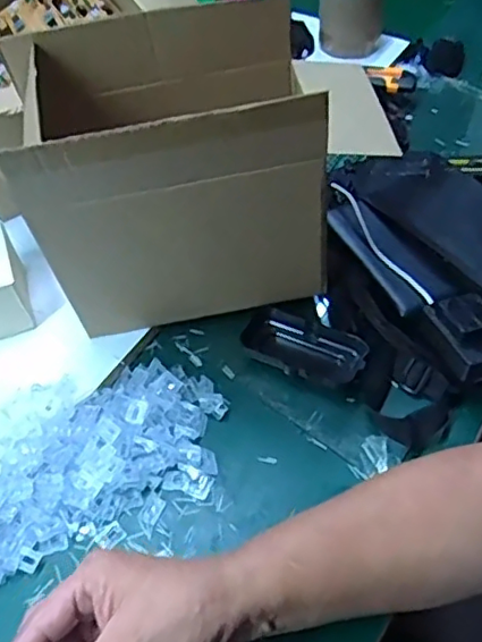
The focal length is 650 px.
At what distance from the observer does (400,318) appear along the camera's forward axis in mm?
585

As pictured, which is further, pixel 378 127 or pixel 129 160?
pixel 378 127

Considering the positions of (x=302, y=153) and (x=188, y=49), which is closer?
(x=302, y=153)

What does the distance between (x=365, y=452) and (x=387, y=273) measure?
0.175 meters

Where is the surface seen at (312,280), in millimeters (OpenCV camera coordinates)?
(64, -36, 588)

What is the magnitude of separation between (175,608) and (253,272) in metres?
0.291

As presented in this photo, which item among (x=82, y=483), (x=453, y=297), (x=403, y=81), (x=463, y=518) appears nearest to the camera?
(x=463, y=518)

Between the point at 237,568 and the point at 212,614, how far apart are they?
0.113 ft

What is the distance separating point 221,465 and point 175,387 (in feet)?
0.267

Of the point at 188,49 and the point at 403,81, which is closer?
the point at 188,49

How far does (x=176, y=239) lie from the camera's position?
0.521m

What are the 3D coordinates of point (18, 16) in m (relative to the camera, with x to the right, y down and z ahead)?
(-0.231, -0.317, 0.683)

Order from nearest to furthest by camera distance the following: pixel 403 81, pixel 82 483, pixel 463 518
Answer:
1. pixel 463 518
2. pixel 82 483
3. pixel 403 81

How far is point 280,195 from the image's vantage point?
48.5cm

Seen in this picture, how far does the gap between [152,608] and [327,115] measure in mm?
325

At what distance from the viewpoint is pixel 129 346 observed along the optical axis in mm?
595

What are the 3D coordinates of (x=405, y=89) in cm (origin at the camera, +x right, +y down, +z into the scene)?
(20.4, -28.8, 81.1)

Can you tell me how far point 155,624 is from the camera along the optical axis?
0.360 metres

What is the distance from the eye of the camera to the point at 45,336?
612 millimetres

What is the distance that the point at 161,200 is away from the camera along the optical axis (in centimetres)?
48.1

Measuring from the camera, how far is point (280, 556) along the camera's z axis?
15.82 inches

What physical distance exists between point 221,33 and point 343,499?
1.196ft

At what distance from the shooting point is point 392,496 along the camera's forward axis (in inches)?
16.79
